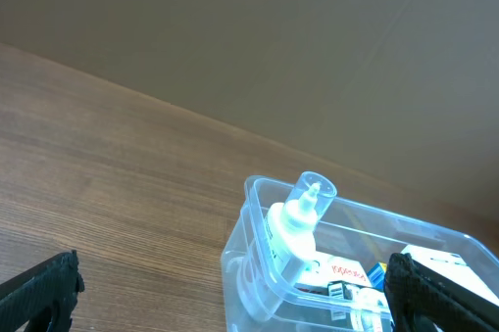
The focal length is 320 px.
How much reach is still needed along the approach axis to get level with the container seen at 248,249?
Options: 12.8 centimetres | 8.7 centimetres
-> 12.8 centimetres
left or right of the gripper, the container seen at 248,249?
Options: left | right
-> right
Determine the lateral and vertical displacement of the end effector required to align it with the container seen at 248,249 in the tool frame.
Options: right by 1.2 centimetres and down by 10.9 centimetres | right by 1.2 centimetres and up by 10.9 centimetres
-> right by 1.2 centimetres and down by 10.9 centimetres
